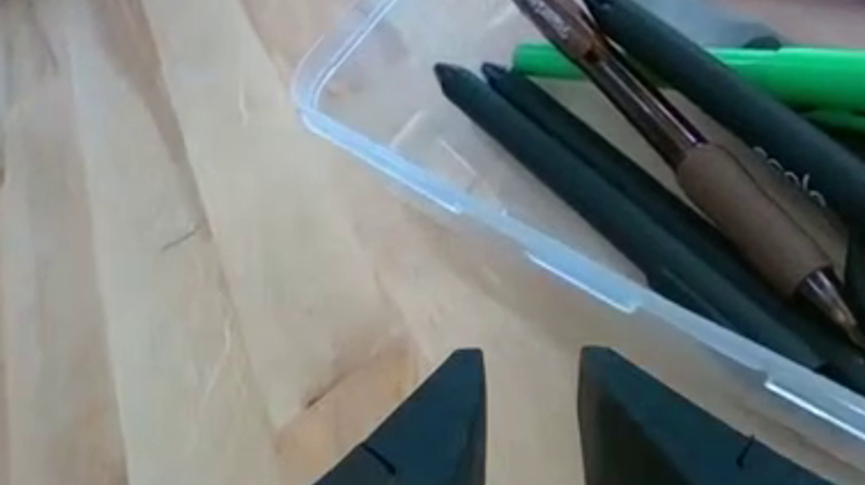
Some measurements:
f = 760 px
Vertical offset of the green pen at (847, 81) w.r.t. gripper axis, end-effector frame. (Unit: m)
Answer: 0.039 up
Check whether the green pen at (847, 81) lies right of the TCP.
Answer: Yes
Is the green pen at (847, 81) still farther away than 0.03 m along the line the tool tip is pointing?
Answer: Yes
